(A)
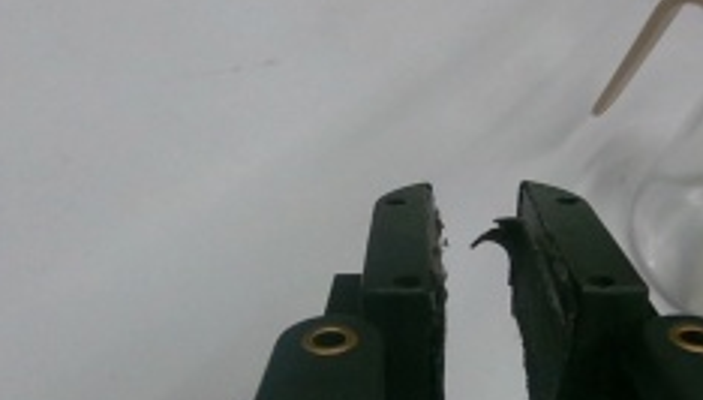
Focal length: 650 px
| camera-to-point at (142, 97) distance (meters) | 0.26 |
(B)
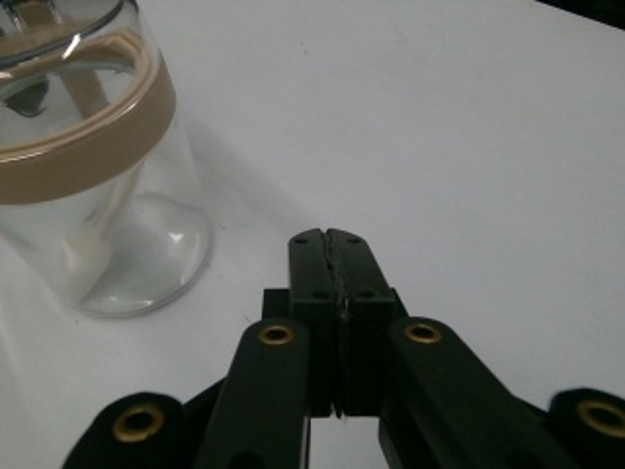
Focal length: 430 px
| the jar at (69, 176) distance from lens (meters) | 0.13 |
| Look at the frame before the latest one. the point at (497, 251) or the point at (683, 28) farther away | point at (683, 28) |
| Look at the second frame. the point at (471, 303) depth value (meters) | 0.18 |
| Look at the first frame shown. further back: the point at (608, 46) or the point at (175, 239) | point at (608, 46) |
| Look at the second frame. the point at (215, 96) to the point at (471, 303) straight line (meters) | 0.20 |
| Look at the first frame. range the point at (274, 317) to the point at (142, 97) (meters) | 0.11 |
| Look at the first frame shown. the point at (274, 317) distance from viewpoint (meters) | 0.21 |
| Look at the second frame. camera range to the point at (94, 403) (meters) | 0.16 |
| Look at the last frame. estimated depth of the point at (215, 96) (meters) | 0.28 |
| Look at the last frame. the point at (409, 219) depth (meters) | 0.21 |
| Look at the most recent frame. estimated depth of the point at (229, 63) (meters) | 0.30 |
